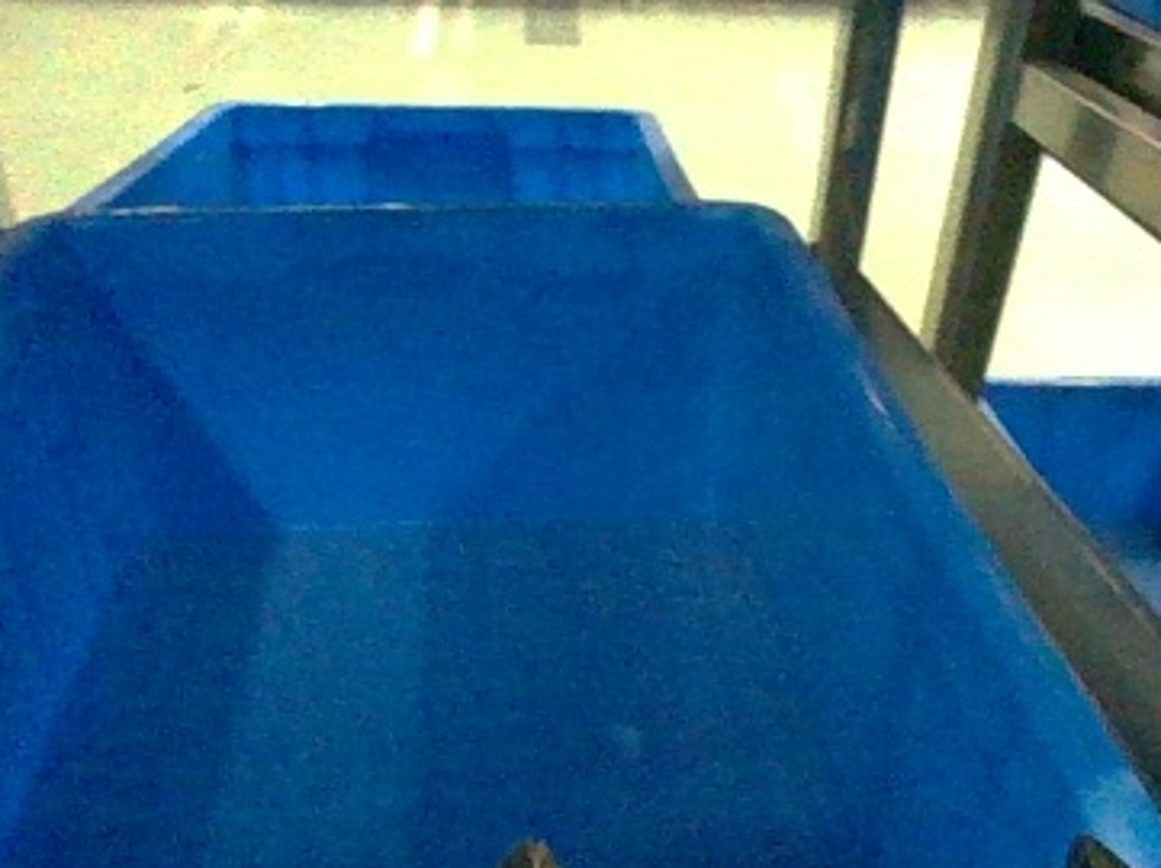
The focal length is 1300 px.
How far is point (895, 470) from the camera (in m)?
0.388
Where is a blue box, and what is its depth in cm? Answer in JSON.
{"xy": [246, 155], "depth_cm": 90.7}
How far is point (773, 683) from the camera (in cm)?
55.1
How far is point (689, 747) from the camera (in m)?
0.522
